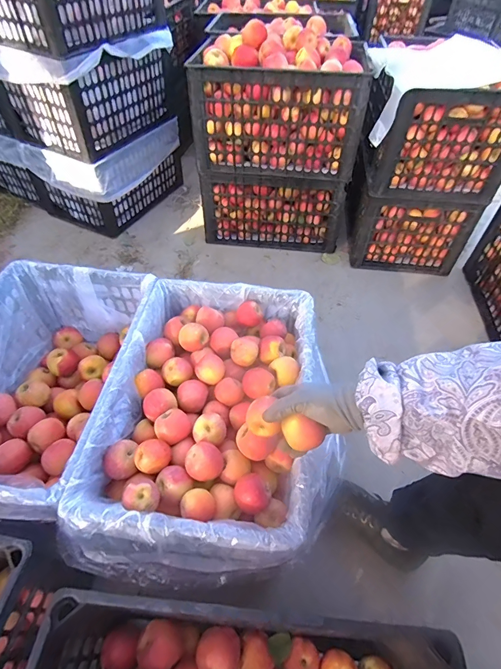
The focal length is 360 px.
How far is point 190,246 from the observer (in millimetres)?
1332

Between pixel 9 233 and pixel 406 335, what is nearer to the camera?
pixel 406 335

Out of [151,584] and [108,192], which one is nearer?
[151,584]

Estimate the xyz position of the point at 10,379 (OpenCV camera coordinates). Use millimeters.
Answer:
(-560, 104, 830)

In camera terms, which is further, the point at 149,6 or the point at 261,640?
the point at 149,6

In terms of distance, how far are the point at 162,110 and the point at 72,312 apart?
0.946 meters

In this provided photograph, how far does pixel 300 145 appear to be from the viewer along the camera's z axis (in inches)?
41.14

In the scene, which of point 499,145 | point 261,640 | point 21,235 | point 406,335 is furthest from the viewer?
point 21,235

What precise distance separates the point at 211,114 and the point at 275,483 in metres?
0.983

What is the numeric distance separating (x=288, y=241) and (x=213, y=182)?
0.339 m

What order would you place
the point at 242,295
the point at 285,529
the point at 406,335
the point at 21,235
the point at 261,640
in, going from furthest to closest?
the point at 21,235 > the point at 406,335 > the point at 242,295 > the point at 261,640 > the point at 285,529

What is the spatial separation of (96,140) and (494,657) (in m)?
1.594

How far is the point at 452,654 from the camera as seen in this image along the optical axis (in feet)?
1.316

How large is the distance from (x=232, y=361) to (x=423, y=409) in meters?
0.393

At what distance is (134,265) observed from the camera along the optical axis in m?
1.256

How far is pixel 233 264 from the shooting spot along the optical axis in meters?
1.274

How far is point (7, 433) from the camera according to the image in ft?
2.498

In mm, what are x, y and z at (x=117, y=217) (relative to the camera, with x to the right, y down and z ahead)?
(-505, -445, 1351)

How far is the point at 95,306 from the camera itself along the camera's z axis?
884mm

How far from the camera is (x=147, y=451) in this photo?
554 mm

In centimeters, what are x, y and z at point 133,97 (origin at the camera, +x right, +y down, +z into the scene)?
(-40.4, -81.6, 122.7)

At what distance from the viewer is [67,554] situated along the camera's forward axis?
532 millimetres

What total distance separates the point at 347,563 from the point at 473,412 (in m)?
0.512
